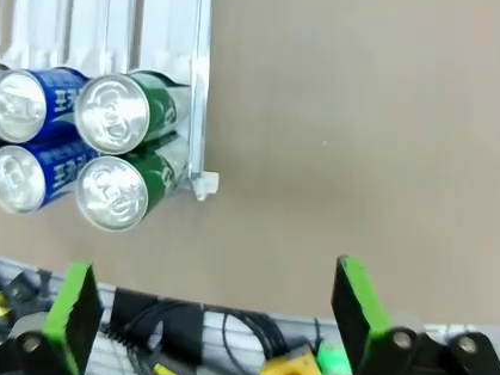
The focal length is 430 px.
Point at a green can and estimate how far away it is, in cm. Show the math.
Pixel: (118, 188)
Opposite edges: (127, 155), (145, 215)
Apparent span = sqrt((145 - 127)^2 + (215 - 155)^2) = 63 px
Actual span ≈ 4.0 cm
Depth = focal length * actual span / apparent span = 430 * 4.0 / 63 = 27.3 cm
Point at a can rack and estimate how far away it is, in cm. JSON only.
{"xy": [78, 2], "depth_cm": 40.4}
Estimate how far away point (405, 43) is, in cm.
36.8
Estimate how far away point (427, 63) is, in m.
0.367
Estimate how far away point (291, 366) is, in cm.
51.7
